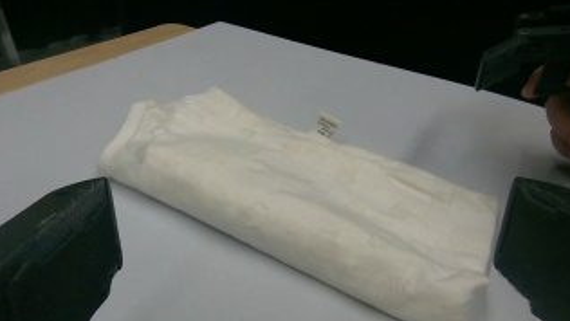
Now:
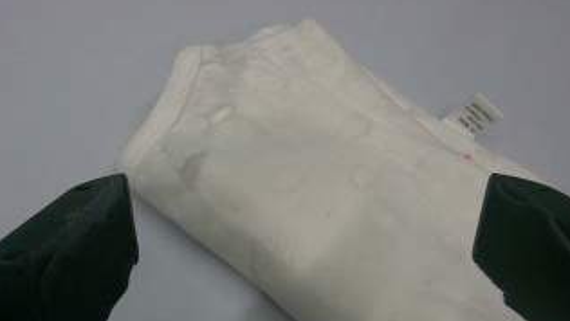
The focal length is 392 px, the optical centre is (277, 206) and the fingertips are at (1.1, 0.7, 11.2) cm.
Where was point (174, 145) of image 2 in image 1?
[131, 144]
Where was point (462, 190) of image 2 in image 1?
[311, 155]
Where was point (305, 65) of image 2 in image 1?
[213, 109]
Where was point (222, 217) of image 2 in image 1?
[160, 171]
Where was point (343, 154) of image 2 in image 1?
[237, 144]
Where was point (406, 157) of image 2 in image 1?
[276, 144]
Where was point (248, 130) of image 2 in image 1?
[176, 136]
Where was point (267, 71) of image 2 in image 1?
[190, 113]
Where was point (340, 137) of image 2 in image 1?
[235, 139]
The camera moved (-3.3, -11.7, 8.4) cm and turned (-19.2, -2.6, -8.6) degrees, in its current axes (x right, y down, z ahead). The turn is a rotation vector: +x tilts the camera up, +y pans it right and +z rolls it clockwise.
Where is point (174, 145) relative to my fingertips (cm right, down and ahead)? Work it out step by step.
Same point in image 1: (131, 144)
Lens distortion: small
Without the rotation = (131, 144) rotated by (19.2, 2.6, 8.6) degrees = (156, -25)
Parallax in y = -25 - 145 = -170 px
Pixels from centre = -25 - 206 = -231 px
Depth = (focal length × move down - pixels from centre × move ahead) / parallax = (392 × (-11.7) - (-231) × 8.4) / (-170) = (-4586.4 - (-1940.4)) / (-170) = -2646 / (-170) = 15.6 cm
Right of the camera = (x - centre x) × depth / focal length = (174 - 277) × 15.6 / 392 = -4.1 cm
Down from the camera = (y - centre y) × depth / focal length = (145 - 206) × 15.6 / 392 = -2.4 cm
Offset = (right, down, depth) - fingertips = (-4.1, -2.4, 15.6) - (1.1, 0.7, 11.2) = (-5.2, -3.1, 4.4) cm
Between the fingers? no
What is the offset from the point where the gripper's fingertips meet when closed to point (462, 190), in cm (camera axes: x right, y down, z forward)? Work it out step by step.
Same point in image 1: (311, 155)
Lens distortion: small
Without the rotation = (311, 155) rotated by (19.2, 2.6, 8.6) degrees = (352, 17)
Parallax in y = 17 - 190 = -173 px
Pixels from centre = 17 - 206 = -189 px
Depth = (focal length × move down - pixels from centre × move ahead) / parallax = (392 × (-11.7) - (-189) × 8.4) / (-173) = (-4586.4 - (-1587.6)) / (-173) = -2998.8 / (-173) = 17.3 cm
Right of the camera = (x - centre x) × depth / focal length = (462 - 277) × 17.3 / 392 = 8.2 cm
Down from the camera = (y - centre y) × depth / focal length = (190 - 206) × 17.3 / 392 = -0.7 cm
Offset = (right, down, depth) - fingertips = (8.2, -0.7, 17.3) - (1.1, 0.7, 11.2) = (7.1, -1.4, 6.1) cm
Between the fingers? no
